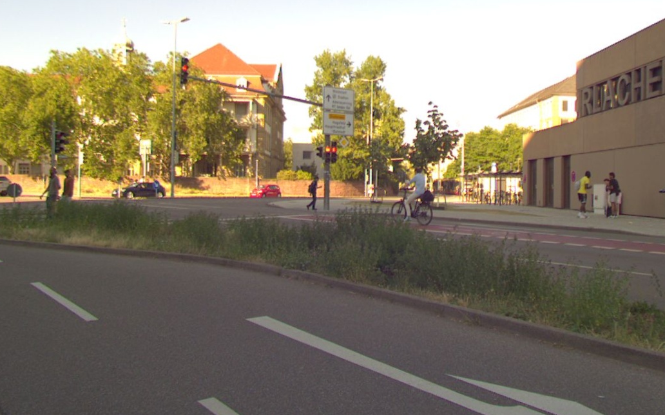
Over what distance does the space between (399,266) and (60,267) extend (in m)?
6.22

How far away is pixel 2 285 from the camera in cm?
962

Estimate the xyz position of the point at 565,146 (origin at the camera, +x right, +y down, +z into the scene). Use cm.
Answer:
(1258, -320, 3394)

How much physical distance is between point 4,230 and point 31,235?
275 centimetres

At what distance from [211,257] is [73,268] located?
92.3 inches

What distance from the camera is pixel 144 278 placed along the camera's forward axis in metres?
9.99

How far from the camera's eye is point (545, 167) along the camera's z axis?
37.5 metres

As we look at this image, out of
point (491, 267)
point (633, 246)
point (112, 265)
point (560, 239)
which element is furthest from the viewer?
point (560, 239)

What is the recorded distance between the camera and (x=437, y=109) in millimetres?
34384

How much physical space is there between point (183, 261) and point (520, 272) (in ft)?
19.6

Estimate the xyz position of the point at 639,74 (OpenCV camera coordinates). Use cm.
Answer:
(1283, -540, 2594)

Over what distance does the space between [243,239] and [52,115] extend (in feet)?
212

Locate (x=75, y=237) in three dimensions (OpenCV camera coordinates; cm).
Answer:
(-651, 70, 1674)

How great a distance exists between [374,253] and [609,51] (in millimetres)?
24368

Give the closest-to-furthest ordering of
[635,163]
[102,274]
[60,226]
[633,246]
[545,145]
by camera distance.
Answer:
[102,274]
[633,246]
[60,226]
[635,163]
[545,145]

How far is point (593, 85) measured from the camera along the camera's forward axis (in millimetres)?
30101

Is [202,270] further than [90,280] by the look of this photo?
Yes

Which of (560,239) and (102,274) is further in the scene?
(560,239)

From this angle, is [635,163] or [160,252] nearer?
[160,252]

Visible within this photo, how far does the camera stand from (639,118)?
25.6 meters

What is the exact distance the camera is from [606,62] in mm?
28750

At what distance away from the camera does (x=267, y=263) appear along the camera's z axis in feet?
35.5

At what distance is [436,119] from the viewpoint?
3424 cm
